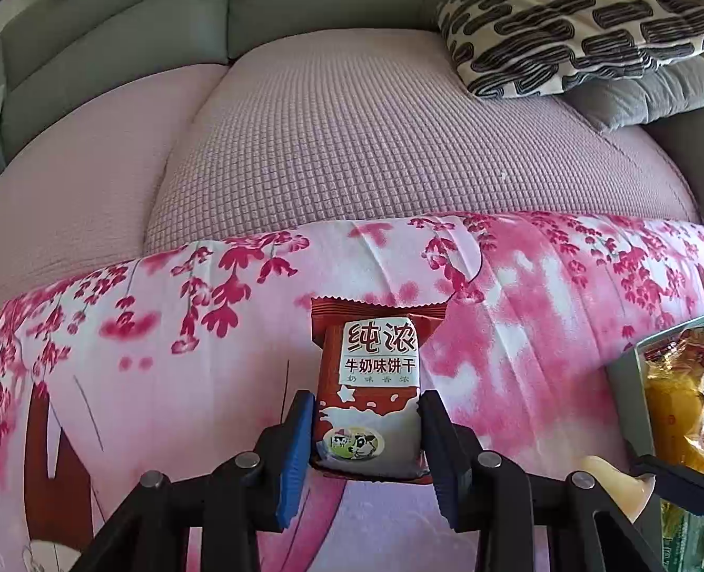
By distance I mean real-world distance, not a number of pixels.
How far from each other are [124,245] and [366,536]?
31.4 cm

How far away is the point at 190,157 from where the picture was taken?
288 mm

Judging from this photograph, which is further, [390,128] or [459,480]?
[390,128]

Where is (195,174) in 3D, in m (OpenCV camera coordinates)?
(-0.148, -0.108, 0.269)

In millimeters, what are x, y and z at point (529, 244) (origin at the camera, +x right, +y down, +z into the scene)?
(122, -31, 199)

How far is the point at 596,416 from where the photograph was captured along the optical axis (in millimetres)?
138

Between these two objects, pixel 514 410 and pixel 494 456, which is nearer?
pixel 494 456

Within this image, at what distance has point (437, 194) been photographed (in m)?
0.23

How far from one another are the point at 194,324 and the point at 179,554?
14.3 centimetres

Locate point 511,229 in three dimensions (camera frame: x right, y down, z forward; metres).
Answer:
(0.112, -0.042, 0.208)

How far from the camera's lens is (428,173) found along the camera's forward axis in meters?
0.24

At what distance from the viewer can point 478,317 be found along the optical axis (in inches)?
6.86

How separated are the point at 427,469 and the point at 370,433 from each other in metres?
0.03

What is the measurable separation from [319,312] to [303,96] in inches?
11.21

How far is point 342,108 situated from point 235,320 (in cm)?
23.3

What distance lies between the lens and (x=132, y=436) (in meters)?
0.14

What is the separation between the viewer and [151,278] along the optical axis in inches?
7.87

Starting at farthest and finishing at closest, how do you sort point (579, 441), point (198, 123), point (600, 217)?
point (198, 123), point (600, 217), point (579, 441)

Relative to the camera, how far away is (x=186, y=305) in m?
0.18

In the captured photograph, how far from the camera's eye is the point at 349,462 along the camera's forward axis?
0.336 feet

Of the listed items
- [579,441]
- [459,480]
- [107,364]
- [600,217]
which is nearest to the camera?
[459,480]

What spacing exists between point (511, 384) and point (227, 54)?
2.557 feet
